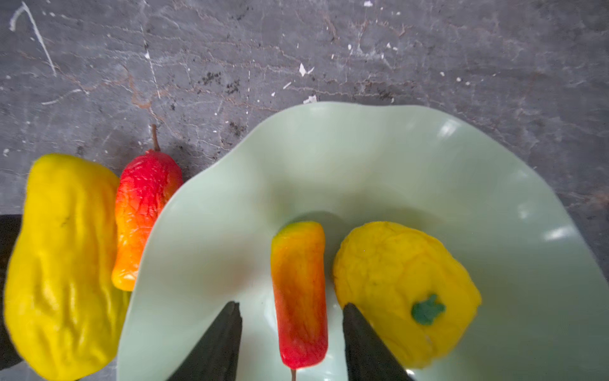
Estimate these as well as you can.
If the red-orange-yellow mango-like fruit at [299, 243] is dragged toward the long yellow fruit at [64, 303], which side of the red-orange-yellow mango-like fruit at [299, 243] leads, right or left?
left

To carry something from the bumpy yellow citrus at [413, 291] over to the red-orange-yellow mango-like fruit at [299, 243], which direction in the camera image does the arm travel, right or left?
left

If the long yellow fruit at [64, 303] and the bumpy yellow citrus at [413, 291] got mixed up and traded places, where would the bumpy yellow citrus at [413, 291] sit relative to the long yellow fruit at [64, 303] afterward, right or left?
left

